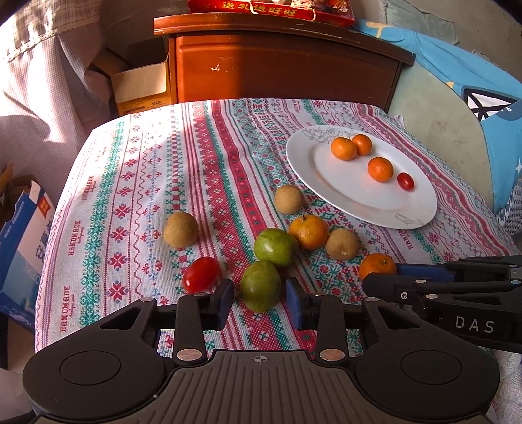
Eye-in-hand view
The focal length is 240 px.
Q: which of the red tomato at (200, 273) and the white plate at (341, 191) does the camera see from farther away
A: the white plate
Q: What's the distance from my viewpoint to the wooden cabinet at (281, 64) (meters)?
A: about 0.350 m
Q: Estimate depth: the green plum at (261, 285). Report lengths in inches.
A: about 6.1 in
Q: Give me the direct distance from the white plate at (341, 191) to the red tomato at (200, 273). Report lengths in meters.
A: about 0.170 m
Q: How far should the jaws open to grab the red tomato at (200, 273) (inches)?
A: about 0.8 in
